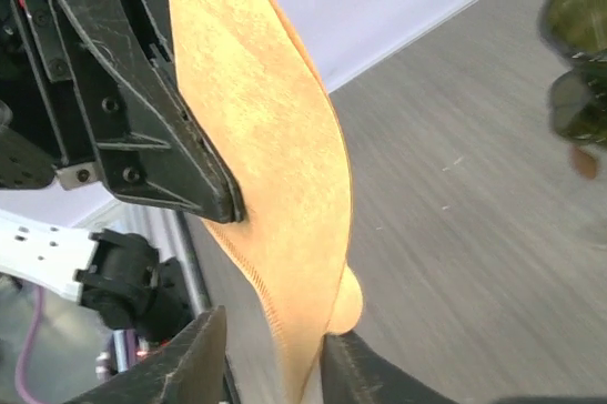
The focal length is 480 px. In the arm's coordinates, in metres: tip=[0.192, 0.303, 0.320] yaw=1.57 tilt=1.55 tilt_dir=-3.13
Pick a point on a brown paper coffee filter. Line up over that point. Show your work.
Brown paper coffee filter: pixel (252, 91)
Where the gripper would land: (283, 337)
Gap right in the picture ≈ 0.018 m (as if seen from straight overhead; perspective puts the point's pixel left of the landing spot)
Gap up in the picture ≈ 0.042 m
Picture right, in the arm's axes = (cos(yaw), sin(yaw)) = (cos(1.57), sin(1.57)) = (0.001, 1.000)
Picture up, in the arm's axes = (-sin(yaw), cos(yaw)) = (-1.000, 0.001)
Move = gap right * picture right + gap up * picture up = 0.018 * (0.001, 1.000) + 0.042 * (-1.000, 0.001) = (-0.042, 0.018) m
New position = tip + move = (0.192, 0.303) + (-0.042, 0.018) = (0.150, 0.321) m
Distance to move = sqrt((-0.042)^2 + 0.018^2) = 0.046 m
Lined up already (within 0.02 m)? 0.046 >= 0.02, so no
